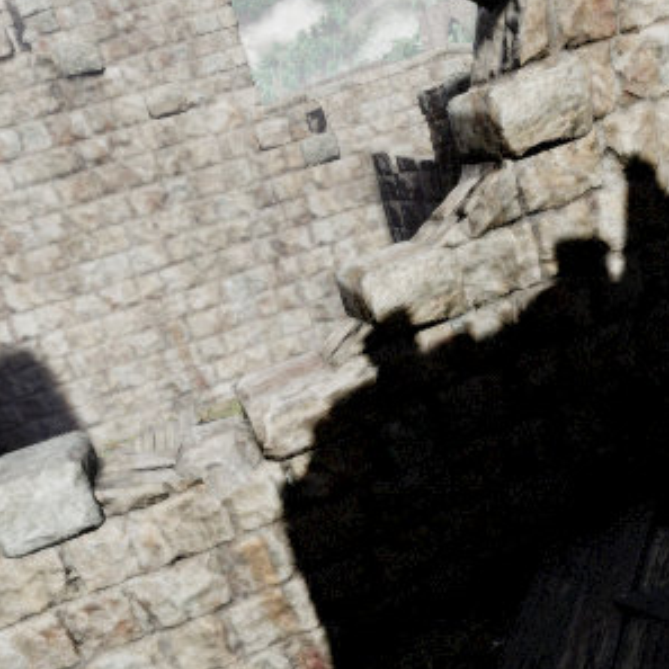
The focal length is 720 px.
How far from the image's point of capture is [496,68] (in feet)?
17.7

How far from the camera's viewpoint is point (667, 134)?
5.47 metres

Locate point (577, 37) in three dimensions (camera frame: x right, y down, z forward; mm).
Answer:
(1618, -1912, 5175)

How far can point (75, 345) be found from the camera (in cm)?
1339

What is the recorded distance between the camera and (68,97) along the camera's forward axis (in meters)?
12.9

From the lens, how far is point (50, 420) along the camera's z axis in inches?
530

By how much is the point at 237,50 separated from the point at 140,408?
8.86 m

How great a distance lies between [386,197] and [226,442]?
10.1 metres

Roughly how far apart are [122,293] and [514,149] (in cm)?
979

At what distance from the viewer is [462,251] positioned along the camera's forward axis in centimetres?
515

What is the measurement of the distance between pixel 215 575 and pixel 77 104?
10282 millimetres

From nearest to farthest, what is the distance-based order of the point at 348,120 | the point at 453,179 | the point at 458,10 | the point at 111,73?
the point at 453,179 < the point at 111,73 < the point at 348,120 < the point at 458,10

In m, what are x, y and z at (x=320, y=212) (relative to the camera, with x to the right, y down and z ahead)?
(-0.24, -2.19, 14.30)

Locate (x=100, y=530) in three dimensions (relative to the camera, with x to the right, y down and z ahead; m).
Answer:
(-1.58, 1.33, 4.71)

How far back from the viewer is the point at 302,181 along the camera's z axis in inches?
556

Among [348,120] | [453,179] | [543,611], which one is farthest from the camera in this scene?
[348,120]

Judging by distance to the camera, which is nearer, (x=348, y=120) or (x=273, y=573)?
(x=273, y=573)

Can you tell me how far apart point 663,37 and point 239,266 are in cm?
956

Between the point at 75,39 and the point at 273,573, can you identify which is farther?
the point at 75,39

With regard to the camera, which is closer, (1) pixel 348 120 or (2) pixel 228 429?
(2) pixel 228 429

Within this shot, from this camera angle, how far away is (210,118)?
44.5 ft

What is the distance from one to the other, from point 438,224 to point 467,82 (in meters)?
4.40

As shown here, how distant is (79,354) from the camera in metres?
13.4
